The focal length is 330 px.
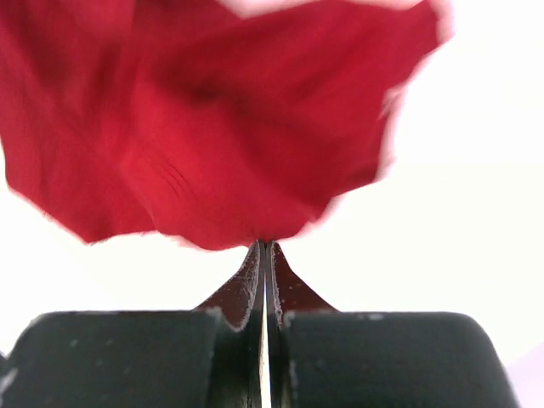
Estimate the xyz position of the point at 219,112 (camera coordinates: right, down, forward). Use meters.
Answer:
(-0.038, -0.069, 0.250)

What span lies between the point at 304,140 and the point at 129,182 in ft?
0.456

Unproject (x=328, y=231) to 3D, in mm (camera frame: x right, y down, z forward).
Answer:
(53, 24, 301)

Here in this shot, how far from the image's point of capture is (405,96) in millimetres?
289

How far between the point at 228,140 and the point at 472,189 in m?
0.244

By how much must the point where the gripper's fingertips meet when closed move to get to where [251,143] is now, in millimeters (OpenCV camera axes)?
(-13, -69, 112)

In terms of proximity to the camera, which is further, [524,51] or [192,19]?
[524,51]

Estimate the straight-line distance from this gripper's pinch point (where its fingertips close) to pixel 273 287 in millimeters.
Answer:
54

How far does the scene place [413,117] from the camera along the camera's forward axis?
29.5 cm

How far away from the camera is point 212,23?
23.0 centimetres

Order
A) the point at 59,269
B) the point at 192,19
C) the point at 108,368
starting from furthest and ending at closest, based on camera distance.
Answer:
the point at 59,269, the point at 192,19, the point at 108,368

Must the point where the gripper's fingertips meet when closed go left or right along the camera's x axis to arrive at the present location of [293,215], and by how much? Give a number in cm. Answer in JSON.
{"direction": "right", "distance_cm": 2.1}

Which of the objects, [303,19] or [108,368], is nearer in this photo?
[108,368]

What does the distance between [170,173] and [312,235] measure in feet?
0.436

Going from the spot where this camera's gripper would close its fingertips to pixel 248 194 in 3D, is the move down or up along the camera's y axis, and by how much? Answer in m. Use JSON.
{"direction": "up", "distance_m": 0.029}

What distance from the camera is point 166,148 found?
0.247m

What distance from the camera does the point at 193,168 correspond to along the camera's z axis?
0.837ft

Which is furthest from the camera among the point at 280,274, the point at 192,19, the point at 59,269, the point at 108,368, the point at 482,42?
the point at 482,42

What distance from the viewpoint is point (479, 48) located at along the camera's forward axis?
0.965 feet

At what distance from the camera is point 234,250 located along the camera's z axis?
28.5cm

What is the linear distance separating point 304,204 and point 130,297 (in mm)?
165

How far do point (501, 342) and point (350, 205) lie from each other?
0.264 metres

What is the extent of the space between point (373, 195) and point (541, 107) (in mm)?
192

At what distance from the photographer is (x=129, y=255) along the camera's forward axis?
26.8 cm

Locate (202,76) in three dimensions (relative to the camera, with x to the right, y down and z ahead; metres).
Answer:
(-0.049, -0.092, 0.239)

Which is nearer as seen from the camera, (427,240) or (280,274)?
(280,274)

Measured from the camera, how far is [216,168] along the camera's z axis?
0.850ft
